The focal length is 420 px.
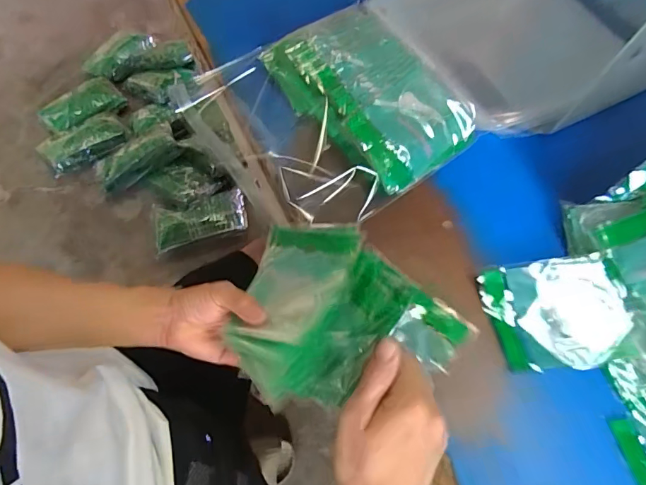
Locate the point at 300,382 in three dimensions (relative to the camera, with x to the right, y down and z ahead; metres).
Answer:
(-0.022, 0.120, 0.379)

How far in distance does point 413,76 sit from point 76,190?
47.19 inches

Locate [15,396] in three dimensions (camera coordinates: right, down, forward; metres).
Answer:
(-0.211, 0.105, 0.279)

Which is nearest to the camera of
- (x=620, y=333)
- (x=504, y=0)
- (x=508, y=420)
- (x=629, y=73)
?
(x=508, y=420)

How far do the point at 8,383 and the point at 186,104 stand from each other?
1.247 feet

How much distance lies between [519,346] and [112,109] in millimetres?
1481

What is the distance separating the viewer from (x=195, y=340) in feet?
1.404

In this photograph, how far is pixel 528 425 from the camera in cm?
40.8

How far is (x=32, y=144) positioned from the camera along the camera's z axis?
133.2 cm

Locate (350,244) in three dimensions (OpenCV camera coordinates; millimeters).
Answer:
(25, 0, 422)

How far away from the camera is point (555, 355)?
45.1cm

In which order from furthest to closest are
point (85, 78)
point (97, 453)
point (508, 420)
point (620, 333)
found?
point (85, 78) → point (620, 333) → point (508, 420) → point (97, 453)

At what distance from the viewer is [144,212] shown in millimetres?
1256

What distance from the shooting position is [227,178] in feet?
4.197

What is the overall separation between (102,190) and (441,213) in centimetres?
115.7

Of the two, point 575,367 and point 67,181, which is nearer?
point 575,367

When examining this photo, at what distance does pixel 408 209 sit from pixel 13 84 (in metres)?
1.710

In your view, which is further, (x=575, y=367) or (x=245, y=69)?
(x=245, y=69)

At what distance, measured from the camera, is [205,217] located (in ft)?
4.000

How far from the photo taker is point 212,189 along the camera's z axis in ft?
4.216

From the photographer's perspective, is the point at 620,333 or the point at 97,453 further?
the point at 620,333

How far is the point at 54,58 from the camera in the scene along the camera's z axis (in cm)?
156.0

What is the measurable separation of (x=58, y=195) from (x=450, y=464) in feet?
4.445
